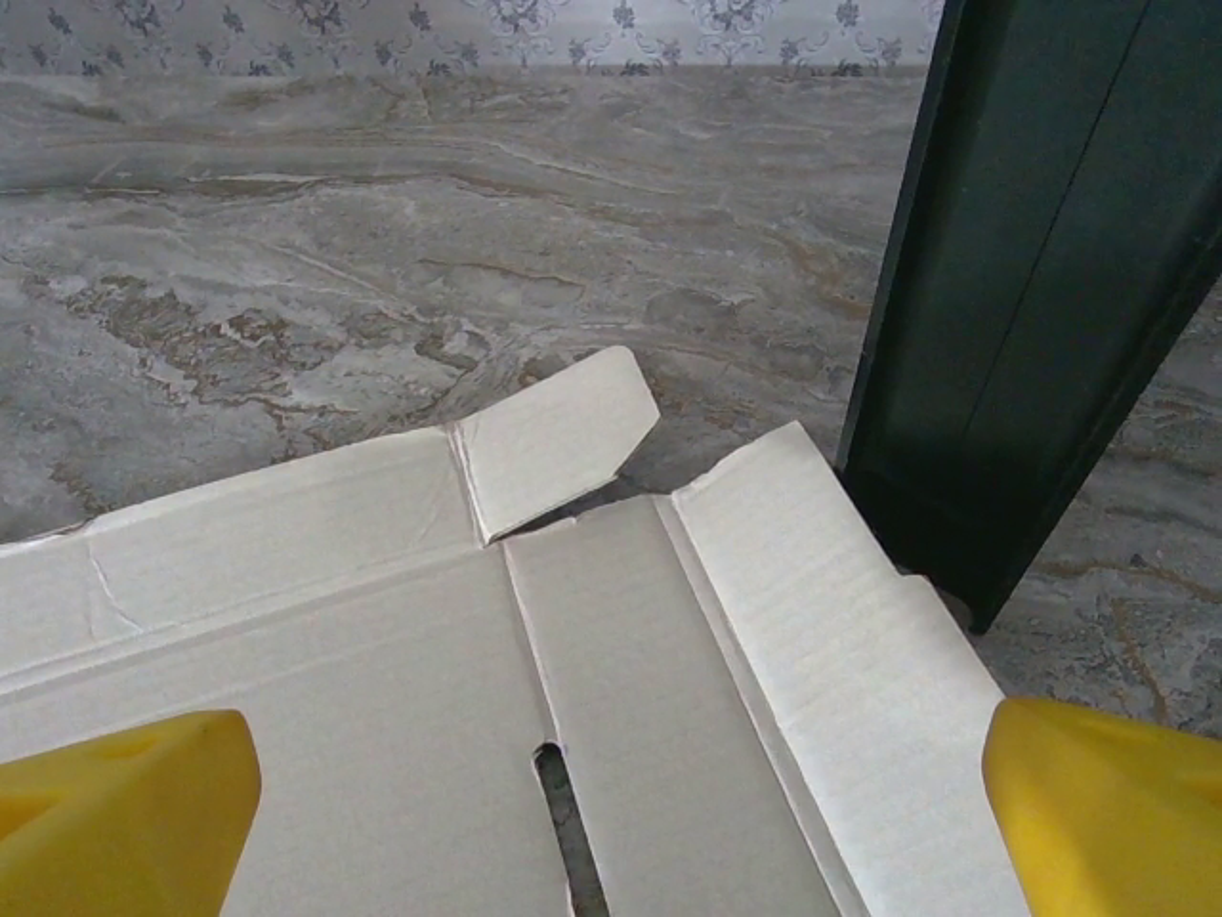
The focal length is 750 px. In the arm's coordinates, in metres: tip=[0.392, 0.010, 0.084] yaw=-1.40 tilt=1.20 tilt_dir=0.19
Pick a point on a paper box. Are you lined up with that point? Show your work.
Paper box: at (766, 705)
Spot straight below the gripper: (641, 884)
Offset right in the picture: about 0.029 m
Offset up in the picture: about 0.034 m
Picture right, in the arm's axes = (cos(yaw), sin(yaw)) = (cos(-1.40), sin(-1.40)) = (0.170, -0.985)
Picture up, in the arm's axes = (-sin(yaw), cos(yaw)) = (0.985, 0.170)
Move = offset right * picture right + offset up * picture up = 0.029 * (0.170, -0.985) + 0.034 * (0.985, 0.170) = (0.038, -0.023) m
Target = tip + move = (0.392, 0.010) + (0.038, -0.023) = (0.430, -0.013) m
Length of the move = sqrt(0.038^2 + (-0.023)^2) = 0.044 m
Lined up (within 0.02 m)? 0.044 >= 0.02, so no
